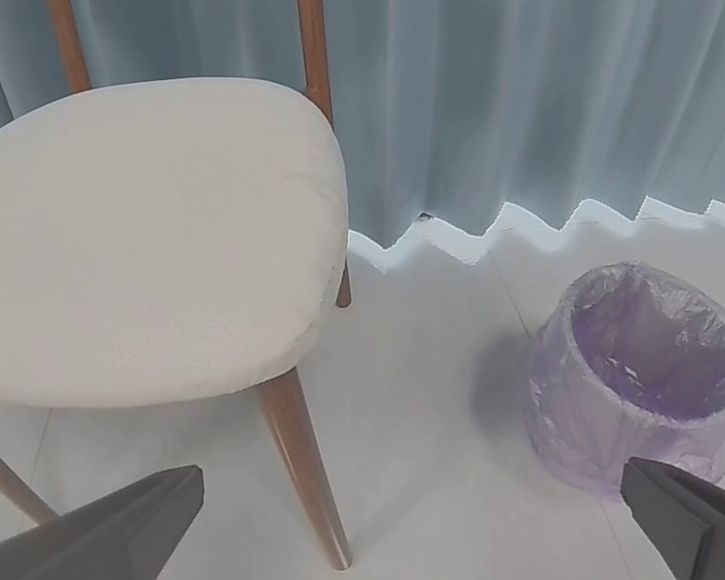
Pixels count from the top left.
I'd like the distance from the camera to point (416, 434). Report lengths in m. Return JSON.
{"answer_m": 0.638}
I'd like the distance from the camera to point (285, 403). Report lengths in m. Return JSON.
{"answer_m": 0.273}
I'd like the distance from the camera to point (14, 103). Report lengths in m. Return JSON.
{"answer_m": 0.561}
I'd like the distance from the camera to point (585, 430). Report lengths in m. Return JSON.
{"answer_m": 0.417}
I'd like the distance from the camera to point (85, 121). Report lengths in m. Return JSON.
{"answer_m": 0.379}
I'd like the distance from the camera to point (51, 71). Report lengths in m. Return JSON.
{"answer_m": 0.567}
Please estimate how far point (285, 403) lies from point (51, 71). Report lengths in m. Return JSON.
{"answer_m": 0.656}
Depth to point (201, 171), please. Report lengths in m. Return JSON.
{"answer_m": 0.300}
